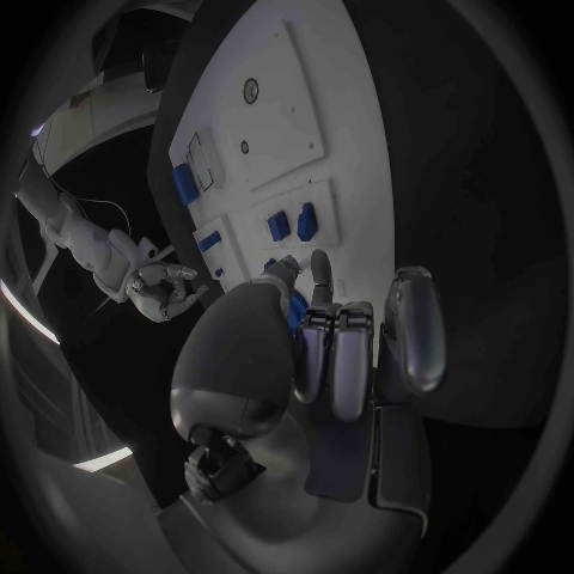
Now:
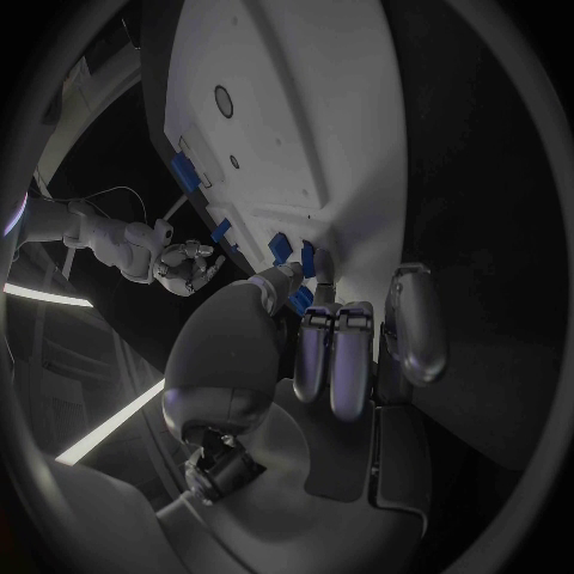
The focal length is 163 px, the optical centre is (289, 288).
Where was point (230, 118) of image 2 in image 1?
[252, 104]
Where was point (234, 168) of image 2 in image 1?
[243, 154]
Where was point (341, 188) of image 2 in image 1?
[338, 140]
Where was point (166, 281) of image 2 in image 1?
[139, 299]
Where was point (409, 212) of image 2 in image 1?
[388, 144]
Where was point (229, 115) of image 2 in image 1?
[252, 101]
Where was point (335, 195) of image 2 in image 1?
[333, 148]
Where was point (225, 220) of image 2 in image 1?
[215, 233]
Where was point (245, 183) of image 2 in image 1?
[250, 168]
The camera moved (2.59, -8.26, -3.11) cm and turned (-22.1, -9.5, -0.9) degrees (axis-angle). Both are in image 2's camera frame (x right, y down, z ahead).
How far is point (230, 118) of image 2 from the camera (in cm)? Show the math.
Match in image 1: (252, 104)
Lens distortion: too large to triangulate
Depth by eye ≈ 9.3 cm
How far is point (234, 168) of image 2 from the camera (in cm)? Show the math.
Match in image 1: (243, 154)
Lens distortion: too large to triangulate
Depth by eye ≈ 14.0 cm
